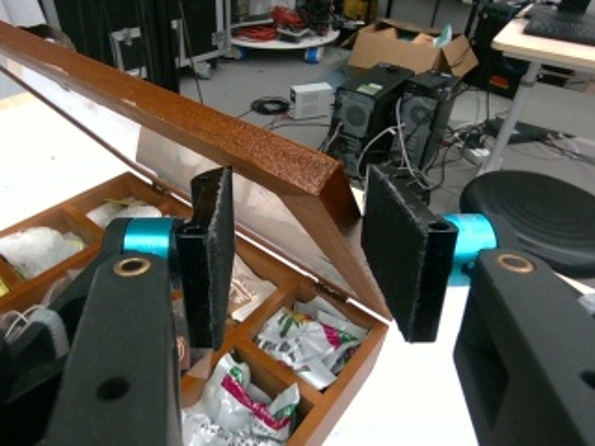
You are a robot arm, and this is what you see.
what depth is point x=157, y=309 at
Use m. Just the number.
Answer: 0.062
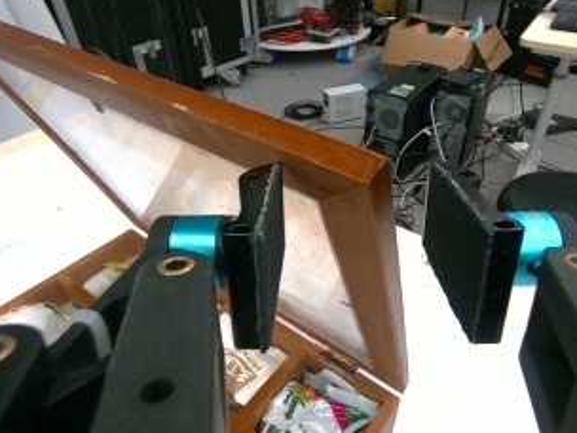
what depth is point x=462, y=133 at
Use m. Just the number.
Answer: 1.572
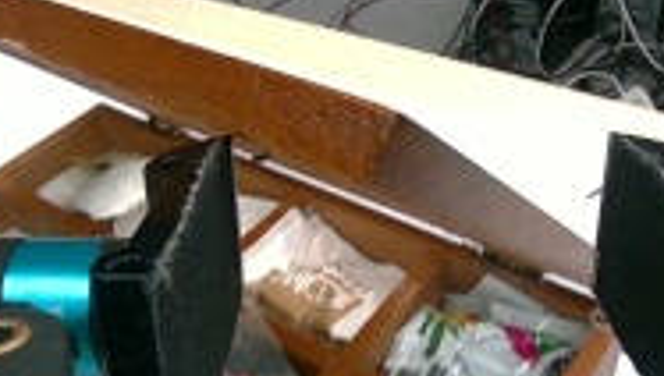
what depth is point x=633, y=12 at
Use m. Just the number.
Answer: 1.655
